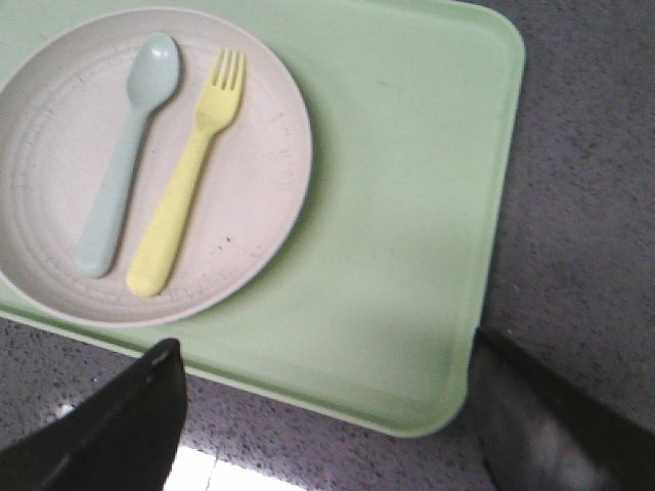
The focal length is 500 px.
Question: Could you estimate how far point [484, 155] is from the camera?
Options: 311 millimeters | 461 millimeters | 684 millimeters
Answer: 311 millimeters

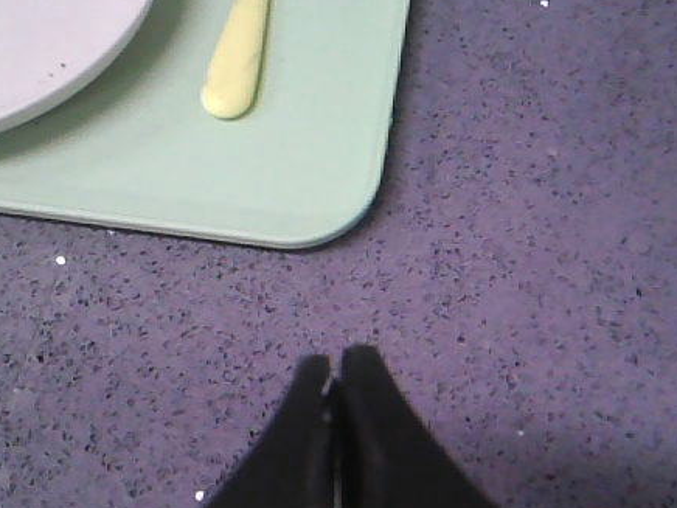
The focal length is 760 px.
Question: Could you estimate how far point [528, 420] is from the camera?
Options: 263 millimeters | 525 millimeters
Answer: 263 millimeters

